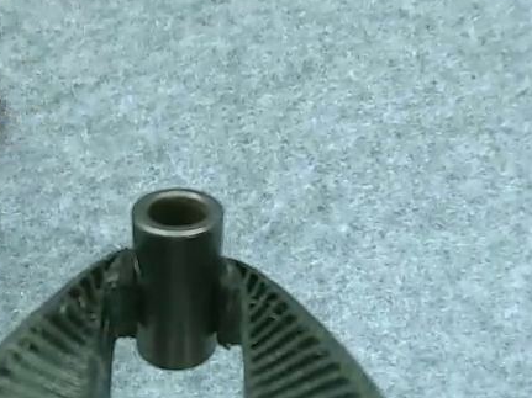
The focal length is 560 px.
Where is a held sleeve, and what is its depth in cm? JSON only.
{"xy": [178, 300], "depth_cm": 10.9}
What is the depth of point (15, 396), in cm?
8.3
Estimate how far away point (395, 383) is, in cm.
20.7
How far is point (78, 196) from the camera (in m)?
0.220
